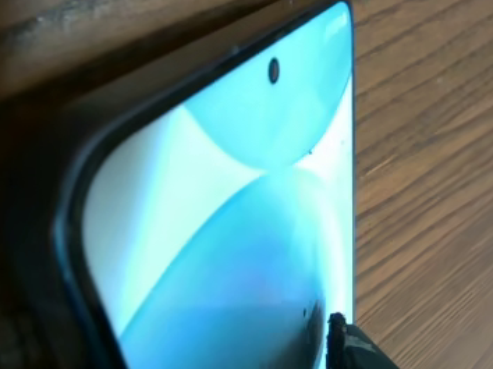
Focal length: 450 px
Right now, the phone is five centimetres from the gripper tips.
